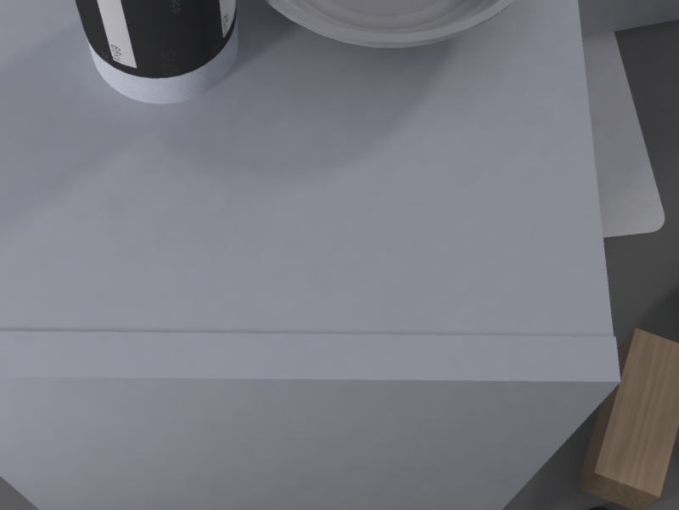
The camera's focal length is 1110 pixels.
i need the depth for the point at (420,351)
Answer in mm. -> 319 millimeters
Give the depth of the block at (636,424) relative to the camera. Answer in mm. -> 589 millimeters
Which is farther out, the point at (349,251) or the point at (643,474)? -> The point at (643,474)
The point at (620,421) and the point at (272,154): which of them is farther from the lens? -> The point at (620,421)
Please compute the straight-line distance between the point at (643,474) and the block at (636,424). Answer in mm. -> 27 millimeters
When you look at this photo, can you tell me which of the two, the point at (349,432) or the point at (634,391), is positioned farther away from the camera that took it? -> The point at (634,391)
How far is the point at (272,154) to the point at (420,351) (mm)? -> 78 millimeters
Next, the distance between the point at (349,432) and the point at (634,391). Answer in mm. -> 275 millimeters
